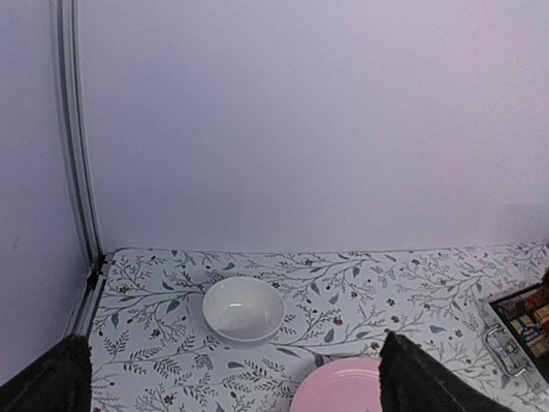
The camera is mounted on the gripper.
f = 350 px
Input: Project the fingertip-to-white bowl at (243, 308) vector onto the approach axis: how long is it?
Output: 31.1cm.
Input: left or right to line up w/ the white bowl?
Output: Right.
